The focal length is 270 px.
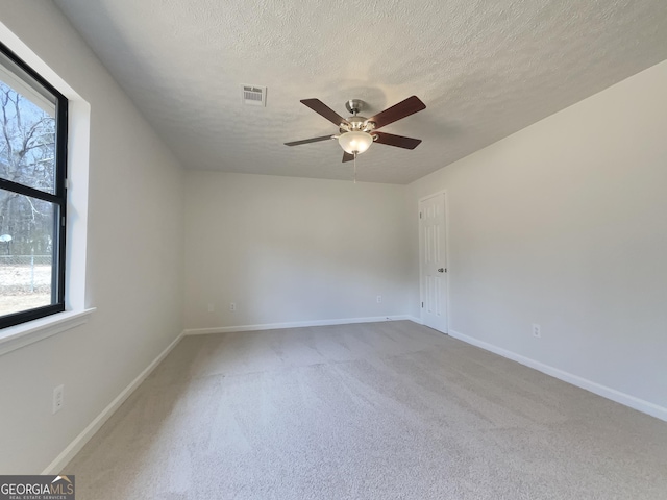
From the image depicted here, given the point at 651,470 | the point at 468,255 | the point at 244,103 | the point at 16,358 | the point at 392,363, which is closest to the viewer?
the point at 16,358

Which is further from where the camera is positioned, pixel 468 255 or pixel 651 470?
pixel 468 255

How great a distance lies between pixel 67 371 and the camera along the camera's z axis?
58.1 inches

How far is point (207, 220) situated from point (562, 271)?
4253 millimetres

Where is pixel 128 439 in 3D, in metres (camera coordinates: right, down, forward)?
(-1.24, 1.15, 1.64)

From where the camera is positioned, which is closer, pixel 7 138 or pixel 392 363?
pixel 7 138

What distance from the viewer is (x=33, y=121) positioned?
1389 millimetres

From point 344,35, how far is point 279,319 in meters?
3.61

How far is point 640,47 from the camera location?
1.69 meters

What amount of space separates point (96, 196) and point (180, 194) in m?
2.11

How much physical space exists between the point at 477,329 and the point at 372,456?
2.42 metres

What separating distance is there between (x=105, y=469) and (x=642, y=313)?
3.52 m

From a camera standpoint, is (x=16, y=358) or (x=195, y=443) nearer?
(x=16, y=358)

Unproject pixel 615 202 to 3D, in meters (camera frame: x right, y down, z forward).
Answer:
(2.18, -0.37, 2.09)

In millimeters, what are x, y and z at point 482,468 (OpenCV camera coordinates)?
(780, 1147, 1421)

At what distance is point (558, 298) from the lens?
98.1 inches

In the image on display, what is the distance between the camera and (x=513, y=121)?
2.59 m

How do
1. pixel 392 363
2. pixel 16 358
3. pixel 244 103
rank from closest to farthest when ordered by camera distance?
pixel 16 358, pixel 244 103, pixel 392 363

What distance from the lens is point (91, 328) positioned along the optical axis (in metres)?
1.70

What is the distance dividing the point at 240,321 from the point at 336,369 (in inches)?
78.6

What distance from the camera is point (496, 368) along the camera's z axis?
8.79 feet

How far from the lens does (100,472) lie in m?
1.38

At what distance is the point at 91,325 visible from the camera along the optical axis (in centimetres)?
170
